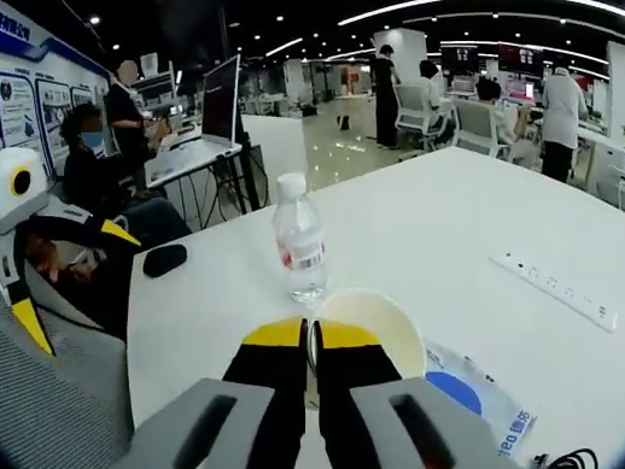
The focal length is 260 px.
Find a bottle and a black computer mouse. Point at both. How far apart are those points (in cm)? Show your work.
Bottle: pixel (296, 220), depth ≈ 29.3 cm
Black computer mouse: pixel (162, 259), depth ≈ 43.0 cm
Difference across the image ≈ 28.5 cm
Depth difference = 43.0 - 29.3 = 13.7 cm
Distance = √(difference across the image² + depth difference²) = √(28.5² + 13.7²) = 31.6 cm
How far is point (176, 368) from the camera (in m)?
0.245
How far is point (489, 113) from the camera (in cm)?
156.2
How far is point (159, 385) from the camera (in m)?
0.218
